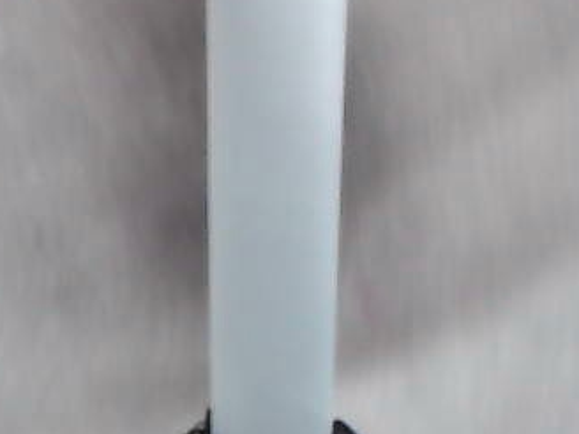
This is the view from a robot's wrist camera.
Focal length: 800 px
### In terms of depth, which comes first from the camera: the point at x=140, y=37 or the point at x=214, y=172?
the point at x=214, y=172

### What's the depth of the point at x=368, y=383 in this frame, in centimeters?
about 25.4 cm

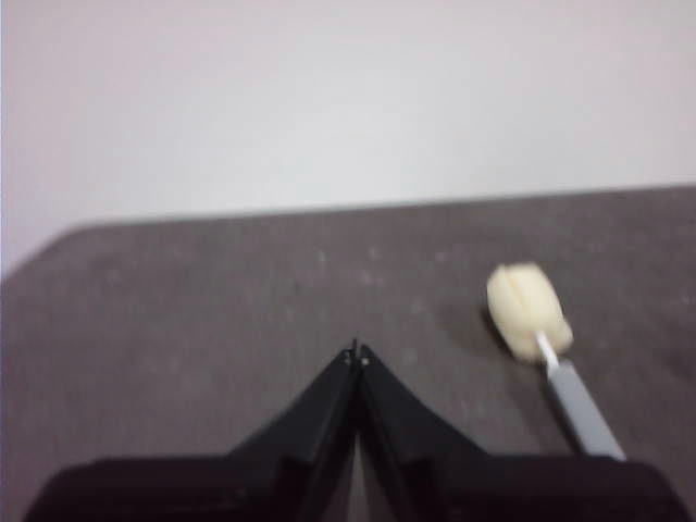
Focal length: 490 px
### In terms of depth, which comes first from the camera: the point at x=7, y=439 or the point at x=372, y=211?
the point at x=7, y=439

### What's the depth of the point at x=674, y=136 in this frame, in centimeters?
about 77.5 cm

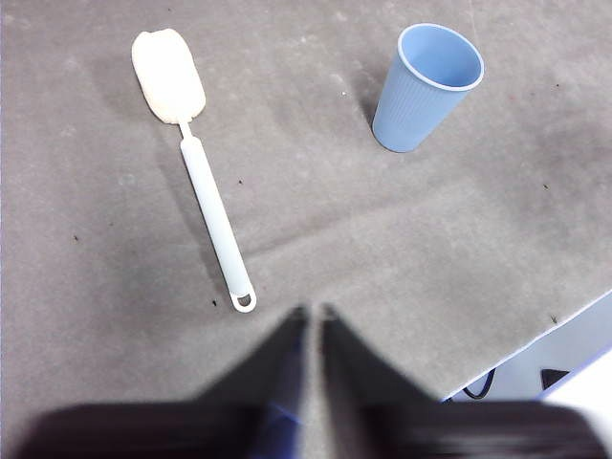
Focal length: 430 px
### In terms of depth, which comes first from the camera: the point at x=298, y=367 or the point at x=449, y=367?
the point at x=298, y=367

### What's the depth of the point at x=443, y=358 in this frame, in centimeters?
about 37.7 cm

